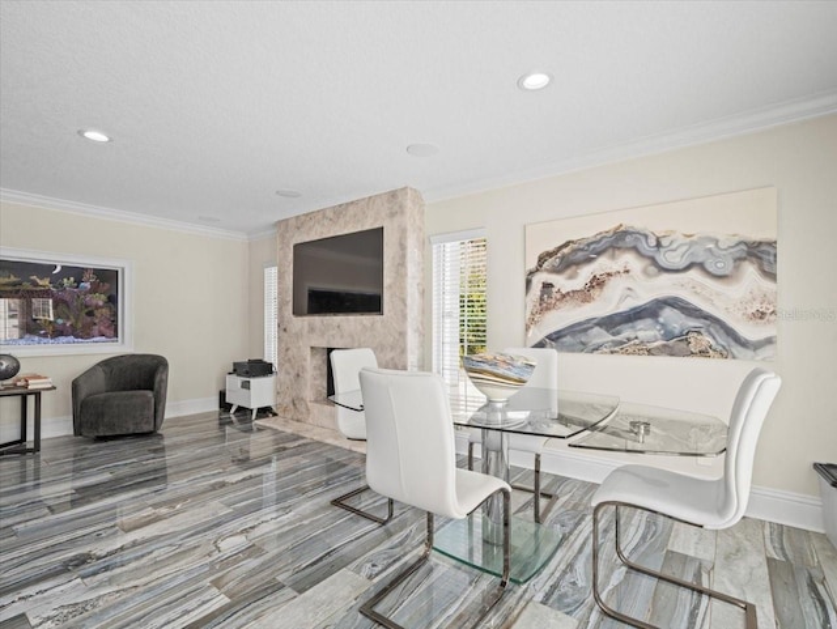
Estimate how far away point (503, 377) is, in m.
2.215
